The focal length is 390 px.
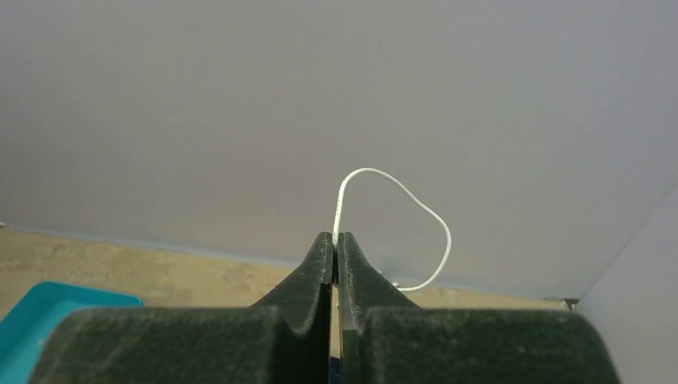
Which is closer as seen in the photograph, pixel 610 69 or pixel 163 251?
pixel 610 69

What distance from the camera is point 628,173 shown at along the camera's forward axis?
525 millimetres

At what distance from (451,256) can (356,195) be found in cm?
21.0

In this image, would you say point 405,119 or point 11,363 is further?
point 11,363

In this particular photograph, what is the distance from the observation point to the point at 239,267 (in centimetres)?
71.9

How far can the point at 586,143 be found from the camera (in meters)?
0.502

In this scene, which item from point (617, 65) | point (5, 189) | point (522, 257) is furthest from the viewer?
point (5, 189)

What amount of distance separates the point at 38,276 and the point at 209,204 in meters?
0.338

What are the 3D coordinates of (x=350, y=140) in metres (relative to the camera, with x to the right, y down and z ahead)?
(0.016, -0.071, 0.542)

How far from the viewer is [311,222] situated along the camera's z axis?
0.657m

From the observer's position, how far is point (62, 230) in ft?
2.481

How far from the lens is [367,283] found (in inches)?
3.65

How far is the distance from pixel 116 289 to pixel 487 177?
64.0 centimetres

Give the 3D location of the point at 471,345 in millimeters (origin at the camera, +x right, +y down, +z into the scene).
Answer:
(11, 13, 32)

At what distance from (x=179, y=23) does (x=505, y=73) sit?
1.277 feet

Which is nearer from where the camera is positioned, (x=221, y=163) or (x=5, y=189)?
(x=221, y=163)

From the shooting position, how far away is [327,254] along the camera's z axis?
0.383ft

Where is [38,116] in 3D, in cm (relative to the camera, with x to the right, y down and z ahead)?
(-45.2, -11.3, 58.0)

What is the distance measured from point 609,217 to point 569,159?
0.456 ft

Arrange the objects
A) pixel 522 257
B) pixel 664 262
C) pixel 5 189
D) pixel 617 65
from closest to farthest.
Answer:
pixel 617 65 < pixel 664 262 < pixel 522 257 < pixel 5 189

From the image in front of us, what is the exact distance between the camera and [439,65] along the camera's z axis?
18.09 inches

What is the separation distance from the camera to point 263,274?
710 millimetres

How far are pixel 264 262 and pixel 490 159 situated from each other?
0.439m
